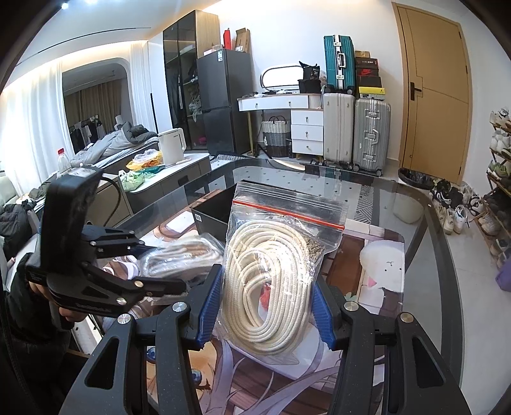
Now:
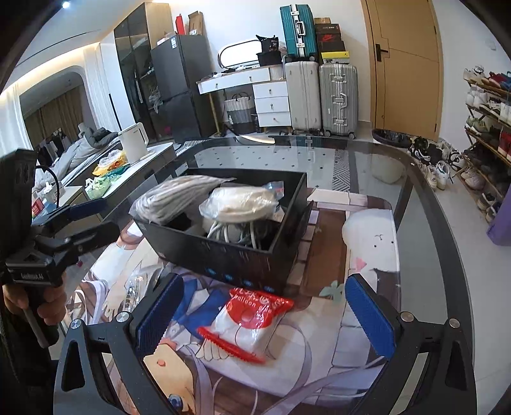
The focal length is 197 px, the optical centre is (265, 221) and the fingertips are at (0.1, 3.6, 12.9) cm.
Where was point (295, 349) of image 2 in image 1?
[311, 341]
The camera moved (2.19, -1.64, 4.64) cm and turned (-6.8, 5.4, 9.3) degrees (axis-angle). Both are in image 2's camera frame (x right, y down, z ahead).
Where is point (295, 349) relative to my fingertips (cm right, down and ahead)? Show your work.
In image 1: (311, 341)
Lens distortion: large, but it has little effect on this depth
Without the rotation = (311, 341) rotated by (6.8, -5.4, -9.3) degrees = (305, 302)
Parallax in y = 302 - 349 = -47 px
Pixels from centre = 302 - 221 = 81 px
Depth = (focal length · move down - pixels from centre · move ahead) / parallax = (197 · (-1.64) - 81 · 4.64) / (-47) = (-323.08 - 375.84) / (-47) = -698.92 / (-47) = 14.9 cm
Right of the camera ≈ 2.8 cm
Down from the camera ≈ 11.7 cm
From the fingertips = (right, down, depth) - fingertips = (2.8, 11.7, 14.9) - (0.1, 3.6, 12.9) = (2.7, 8.1, 2.0) cm
If I closed now, would that point be between the fingertips? no
